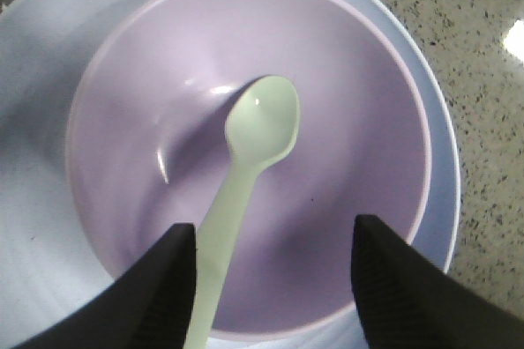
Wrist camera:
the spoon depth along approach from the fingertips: 9 cm.
